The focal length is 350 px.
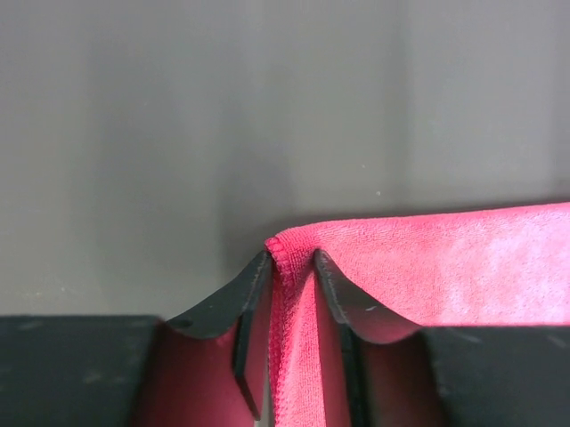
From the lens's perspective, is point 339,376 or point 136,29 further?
point 136,29

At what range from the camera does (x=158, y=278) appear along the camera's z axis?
0.137 m

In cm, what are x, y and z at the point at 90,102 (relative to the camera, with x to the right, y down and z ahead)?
(-7.1, -3.9, 12.2)

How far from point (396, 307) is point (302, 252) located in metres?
0.061

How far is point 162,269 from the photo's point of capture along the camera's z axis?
0.137 metres

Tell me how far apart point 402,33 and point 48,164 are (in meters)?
0.156

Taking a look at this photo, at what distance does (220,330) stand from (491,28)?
0.197 m

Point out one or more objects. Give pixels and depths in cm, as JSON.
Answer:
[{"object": "hot pink towel", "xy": [445, 258], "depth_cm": 17.5}]

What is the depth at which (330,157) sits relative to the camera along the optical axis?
0.155 m

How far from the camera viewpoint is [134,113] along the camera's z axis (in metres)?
0.127

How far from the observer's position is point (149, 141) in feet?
0.427

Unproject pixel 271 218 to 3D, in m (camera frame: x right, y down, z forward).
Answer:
(-0.008, 0.002, 0.150)

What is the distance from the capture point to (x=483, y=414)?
0.094ft

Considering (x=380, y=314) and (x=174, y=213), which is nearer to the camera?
(x=380, y=314)

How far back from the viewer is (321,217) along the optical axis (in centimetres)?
15.8

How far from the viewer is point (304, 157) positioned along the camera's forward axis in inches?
5.95

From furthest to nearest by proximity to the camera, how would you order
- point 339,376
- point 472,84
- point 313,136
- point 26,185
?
1. point 472,84
2. point 313,136
3. point 26,185
4. point 339,376

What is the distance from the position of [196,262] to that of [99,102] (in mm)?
69
